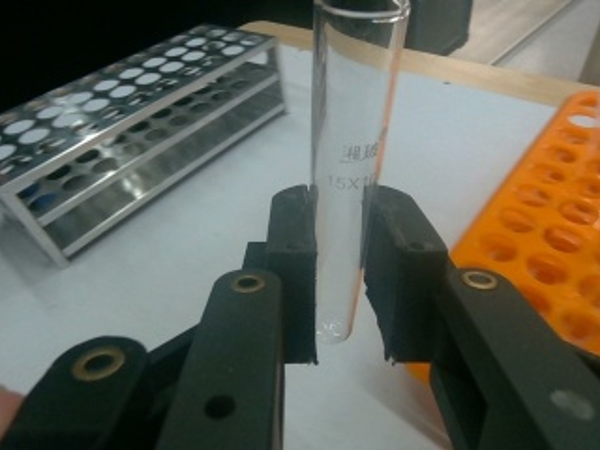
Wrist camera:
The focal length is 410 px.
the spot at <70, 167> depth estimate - 11.1 in
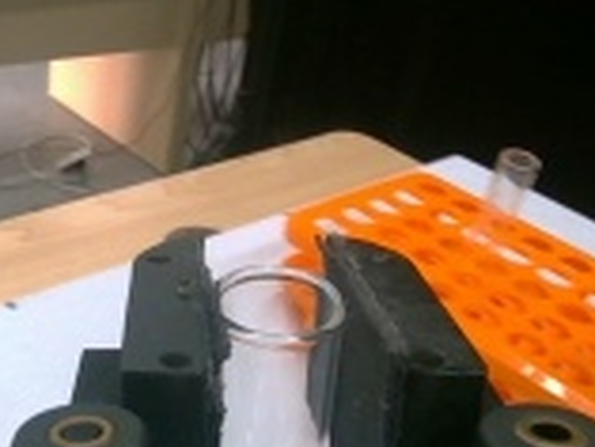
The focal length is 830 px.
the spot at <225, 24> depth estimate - 73.2 in
